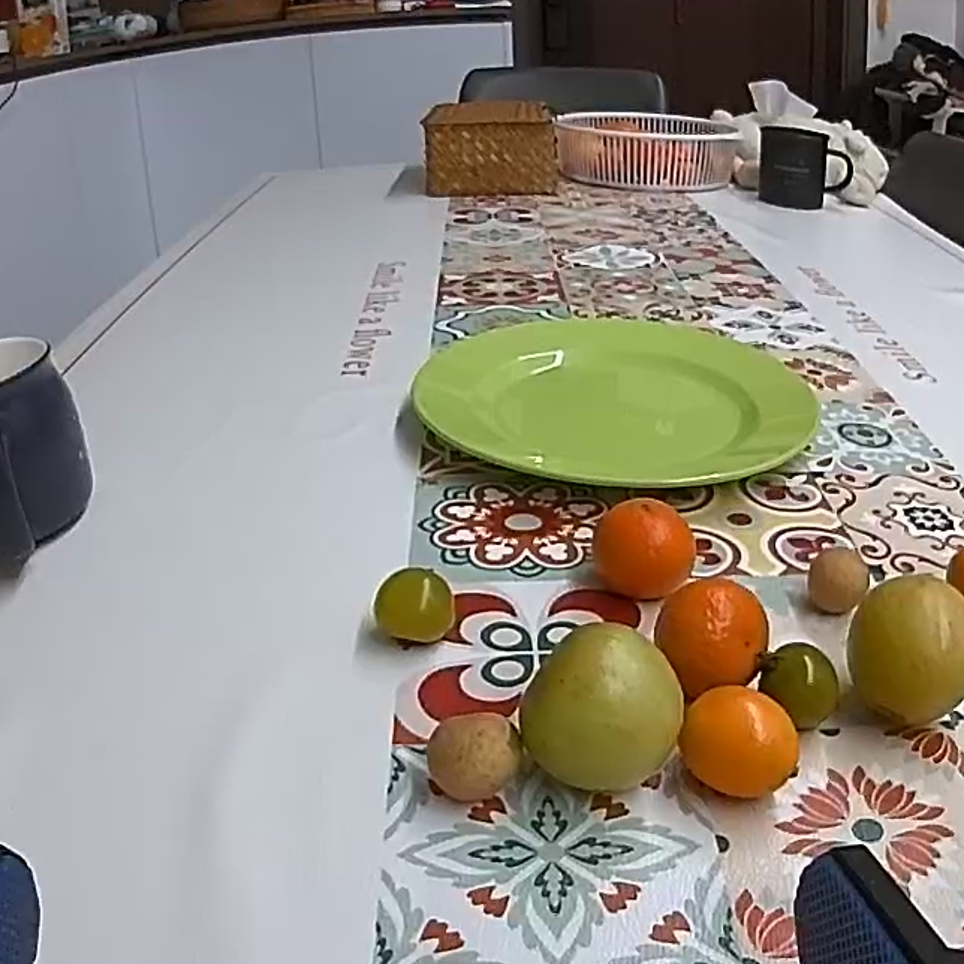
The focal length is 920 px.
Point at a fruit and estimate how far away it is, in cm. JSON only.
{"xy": [605, 705], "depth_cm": 24.9}
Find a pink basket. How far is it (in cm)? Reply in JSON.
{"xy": [614, 150], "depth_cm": 102.1}
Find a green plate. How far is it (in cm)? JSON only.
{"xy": [589, 400], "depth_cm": 49.3}
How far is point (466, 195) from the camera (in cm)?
101.5
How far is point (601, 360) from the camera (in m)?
0.535
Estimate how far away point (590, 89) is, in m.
1.384
